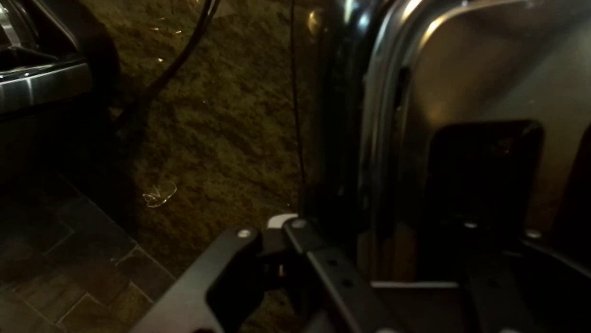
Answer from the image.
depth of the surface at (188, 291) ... 91 mm
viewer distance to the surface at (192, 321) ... 82 mm
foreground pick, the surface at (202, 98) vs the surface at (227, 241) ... the surface at (227, 241)
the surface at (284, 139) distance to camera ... 369 mm
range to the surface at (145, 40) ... 361 mm
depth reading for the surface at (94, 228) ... 497 mm
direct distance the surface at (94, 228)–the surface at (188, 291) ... 483 mm
